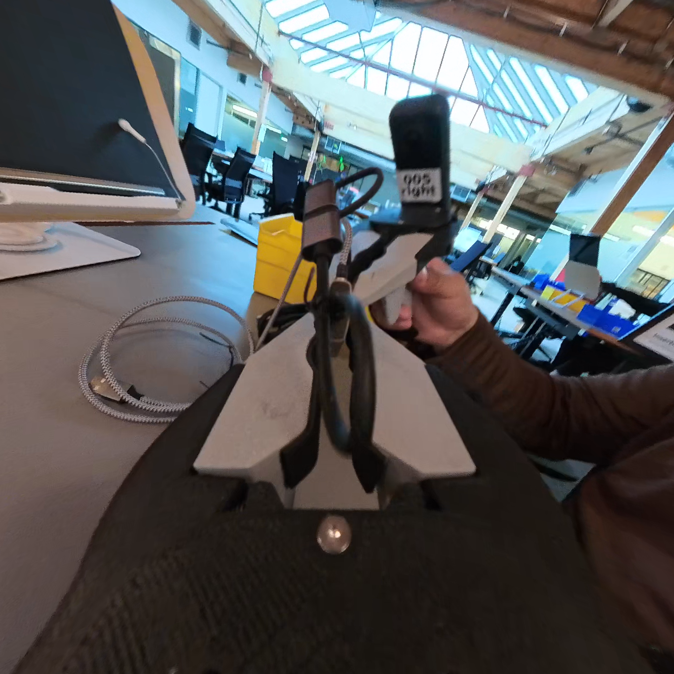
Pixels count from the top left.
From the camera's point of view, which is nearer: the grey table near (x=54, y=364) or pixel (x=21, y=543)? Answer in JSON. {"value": "pixel (x=21, y=543)"}
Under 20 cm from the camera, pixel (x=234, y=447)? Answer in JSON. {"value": true}
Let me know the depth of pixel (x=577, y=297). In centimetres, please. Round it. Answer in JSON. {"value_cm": 227}
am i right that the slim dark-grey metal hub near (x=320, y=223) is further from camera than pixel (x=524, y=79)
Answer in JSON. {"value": false}
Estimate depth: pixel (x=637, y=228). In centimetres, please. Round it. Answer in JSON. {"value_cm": 431}
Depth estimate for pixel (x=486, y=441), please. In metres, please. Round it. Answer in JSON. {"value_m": 0.07}
